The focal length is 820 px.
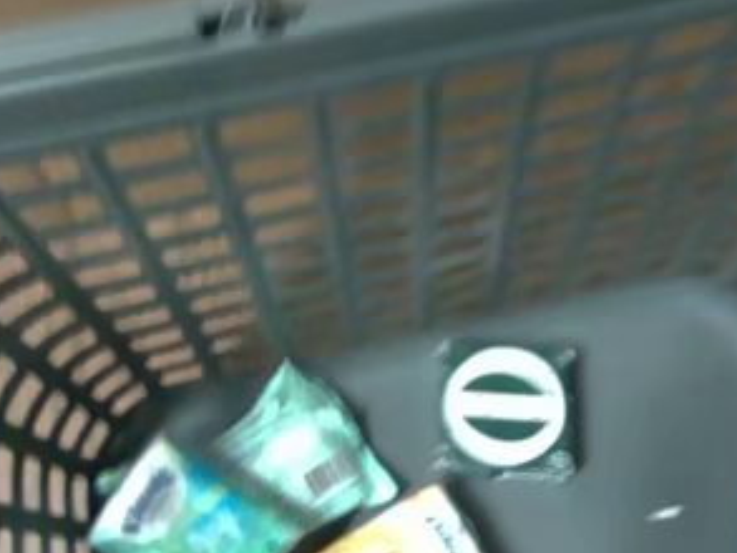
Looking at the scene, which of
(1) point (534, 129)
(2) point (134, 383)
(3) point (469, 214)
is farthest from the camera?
(2) point (134, 383)

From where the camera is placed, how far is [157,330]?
14.45 inches

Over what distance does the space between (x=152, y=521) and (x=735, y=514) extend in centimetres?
27.4

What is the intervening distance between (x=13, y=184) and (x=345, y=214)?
0.391ft

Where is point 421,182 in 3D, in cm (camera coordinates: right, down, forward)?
(2.0, -3.6, 30.6)

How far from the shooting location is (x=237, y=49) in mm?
227

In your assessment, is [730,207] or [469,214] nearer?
[469,214]

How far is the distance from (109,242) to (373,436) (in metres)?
0.18

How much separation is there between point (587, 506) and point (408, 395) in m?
0.10

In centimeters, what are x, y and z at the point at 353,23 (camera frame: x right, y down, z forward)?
(-0.4, -7.3, 23.1)

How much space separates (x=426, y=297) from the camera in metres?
0.39

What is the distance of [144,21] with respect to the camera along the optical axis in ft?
0.73

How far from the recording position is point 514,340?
43.6 cm

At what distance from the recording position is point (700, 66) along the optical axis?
11.07 inches

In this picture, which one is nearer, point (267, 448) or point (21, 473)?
point (21, 473)

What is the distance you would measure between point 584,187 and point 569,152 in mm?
32

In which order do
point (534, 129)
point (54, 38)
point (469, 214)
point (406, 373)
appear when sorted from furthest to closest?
1. point (406, 373)
2. point (469, 214)
3. point (534, 129)
4. point (54, 38)

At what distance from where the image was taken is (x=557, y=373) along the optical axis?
1.342 feet

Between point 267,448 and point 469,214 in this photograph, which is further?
point 267,448

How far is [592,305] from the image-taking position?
0.44 metres

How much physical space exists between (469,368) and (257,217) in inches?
6.13

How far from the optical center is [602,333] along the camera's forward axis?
1.439 ft

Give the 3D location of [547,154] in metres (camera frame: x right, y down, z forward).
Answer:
(0.068, -0.047, 0.307)
